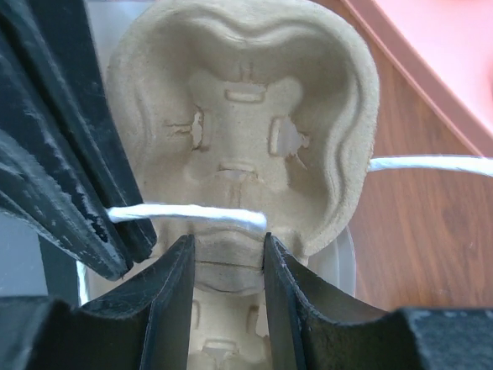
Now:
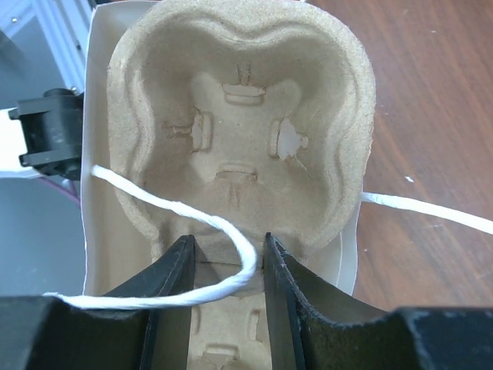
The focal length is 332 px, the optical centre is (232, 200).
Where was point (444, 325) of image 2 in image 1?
on the gripper
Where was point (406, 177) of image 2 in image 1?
hidden
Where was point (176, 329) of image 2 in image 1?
on the gripper
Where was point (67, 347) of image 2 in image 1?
on the gripper
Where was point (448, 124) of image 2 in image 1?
[374, 179]
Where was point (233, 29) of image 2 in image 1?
moved
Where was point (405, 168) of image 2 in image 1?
hidden
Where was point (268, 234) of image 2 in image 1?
moved
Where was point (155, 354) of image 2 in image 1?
on the gripper
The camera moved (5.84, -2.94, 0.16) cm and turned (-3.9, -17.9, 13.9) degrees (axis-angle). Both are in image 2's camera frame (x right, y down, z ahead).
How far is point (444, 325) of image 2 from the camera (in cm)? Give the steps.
Same point in image 1: it moves with the camera, so can't triangulate
Estimated depth ~ 3.2 cm
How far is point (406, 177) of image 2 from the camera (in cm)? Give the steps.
Same point in image 1: hidden, so can't triangulate
Estimated depth ~ 34.9 cm
